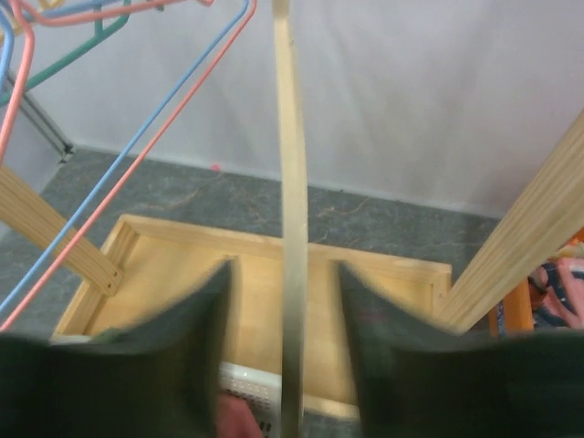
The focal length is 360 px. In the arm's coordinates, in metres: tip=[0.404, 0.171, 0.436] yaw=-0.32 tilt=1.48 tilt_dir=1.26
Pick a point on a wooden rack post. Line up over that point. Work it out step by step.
Wooden rack post: at (25, 212)
Spot straight below the gripper: (313, 403)
Error right in the picture ≈ -0.332 m
Error up in the picture ≈ 0.187 m
Picture right, in the arm's axes = (cos(yaw), sin(yaw)) = (cos(-0.32), sin(-0.32)) = (0.949, -0.315)
Picture up, in the arm's axes = (-sin(yaw), cos(yaw)) = (0.315, 0.949)
Move = error right × picture right + error up × picture up = -0.332 × (0.949, -0.315) + 0.187 × (0.315, 0.949) = (-0.256, 0.282) m
New position = tip + move = (0.404, 0.171) + (-0.256, 0.282) = (0.148, 0.453) m
Distance to move = √((-0.256)² + 0.282²) = 0.381 m
Already lined up (within 0.02 m)? 0.381 ≥ 0.02, so no
